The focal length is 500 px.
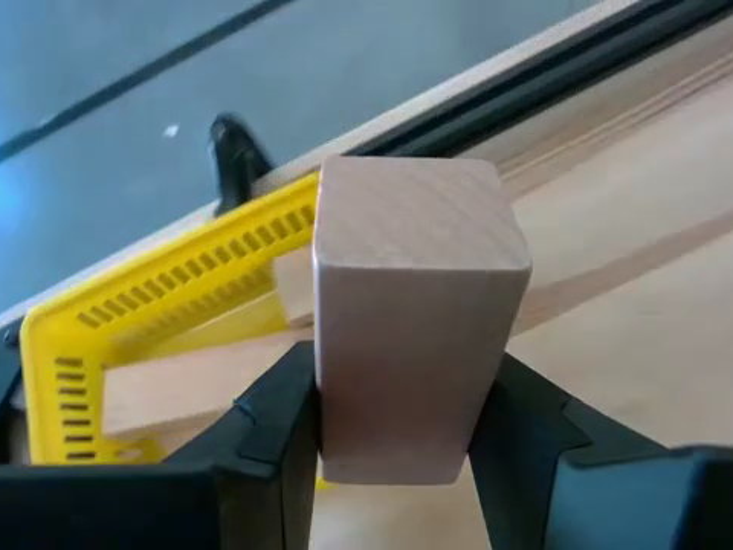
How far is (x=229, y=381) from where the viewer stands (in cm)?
19.7

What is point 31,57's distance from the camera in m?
1.75

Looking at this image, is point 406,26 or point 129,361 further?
point 406,26

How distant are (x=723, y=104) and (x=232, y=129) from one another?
23.8 centimetres

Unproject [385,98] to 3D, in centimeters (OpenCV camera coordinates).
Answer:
(4.9, -47.7, 134.4)

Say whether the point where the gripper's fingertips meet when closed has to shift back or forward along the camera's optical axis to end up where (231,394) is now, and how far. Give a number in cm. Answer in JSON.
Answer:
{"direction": "forward", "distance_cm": 8.6}

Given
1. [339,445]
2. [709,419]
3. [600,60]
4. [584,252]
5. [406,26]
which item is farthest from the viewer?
[406,26]

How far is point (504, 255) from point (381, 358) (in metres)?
0.03

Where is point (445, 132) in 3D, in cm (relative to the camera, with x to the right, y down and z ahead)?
(3.8, -7.0, 24.5)

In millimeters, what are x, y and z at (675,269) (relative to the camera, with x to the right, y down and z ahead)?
(130, -2, 213)

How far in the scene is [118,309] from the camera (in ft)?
0.71

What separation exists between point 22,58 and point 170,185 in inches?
37.97

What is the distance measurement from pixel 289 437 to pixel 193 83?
1669 mm

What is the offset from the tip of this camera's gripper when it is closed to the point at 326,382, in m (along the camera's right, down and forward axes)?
(-0.011, -0.002, -0.027)

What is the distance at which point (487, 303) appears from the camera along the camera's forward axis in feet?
0.23

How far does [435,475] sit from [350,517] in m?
0.12

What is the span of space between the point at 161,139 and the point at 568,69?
4.745 feet

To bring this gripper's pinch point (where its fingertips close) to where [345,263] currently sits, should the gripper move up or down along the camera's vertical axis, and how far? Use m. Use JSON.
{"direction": "up", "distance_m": 0.022}

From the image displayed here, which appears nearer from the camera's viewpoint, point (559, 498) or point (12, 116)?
point (559, 498)

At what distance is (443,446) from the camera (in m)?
0.10

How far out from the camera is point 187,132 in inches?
57.19

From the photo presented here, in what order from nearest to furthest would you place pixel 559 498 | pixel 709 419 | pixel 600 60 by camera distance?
pixel 559 498
pixel 709 419
pixel 600 60

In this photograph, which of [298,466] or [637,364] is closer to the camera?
[298,466]

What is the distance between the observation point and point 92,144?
4.985 ft

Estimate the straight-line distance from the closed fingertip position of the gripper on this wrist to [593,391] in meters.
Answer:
0.13

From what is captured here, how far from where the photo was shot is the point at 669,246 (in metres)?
0.22

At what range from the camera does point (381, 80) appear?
4.496ft
